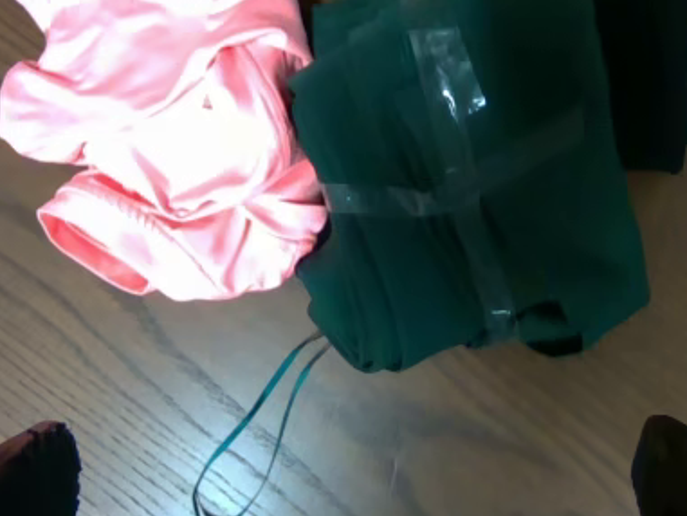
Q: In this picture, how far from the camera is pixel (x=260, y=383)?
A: approx. 28.5 cm
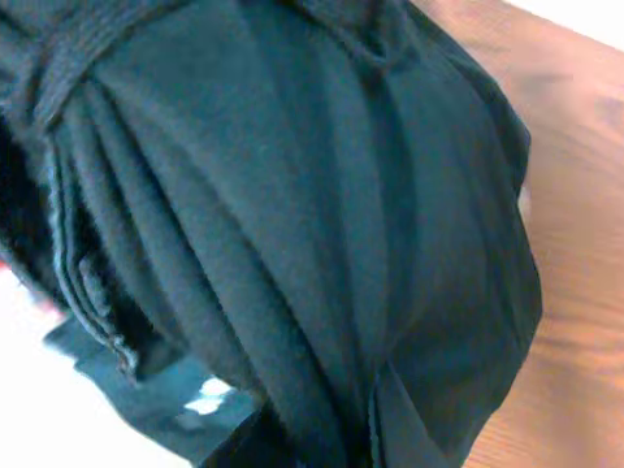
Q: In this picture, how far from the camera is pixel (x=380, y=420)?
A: approx. 6.8 cm
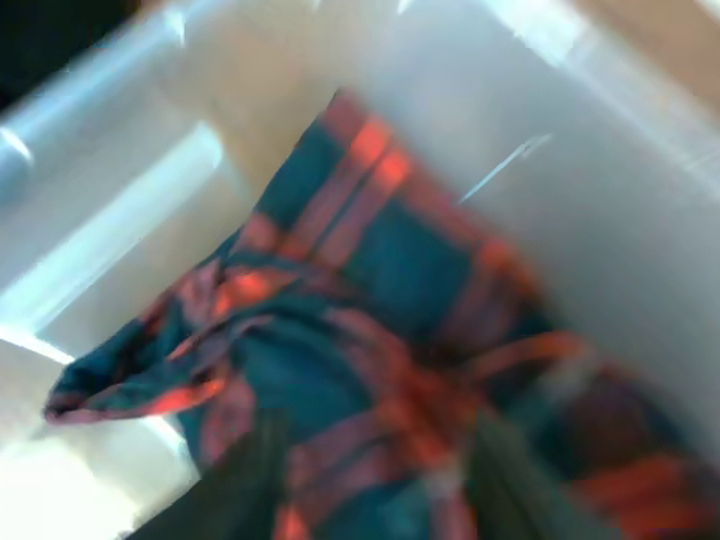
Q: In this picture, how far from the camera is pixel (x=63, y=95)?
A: approx. 25.8 cm
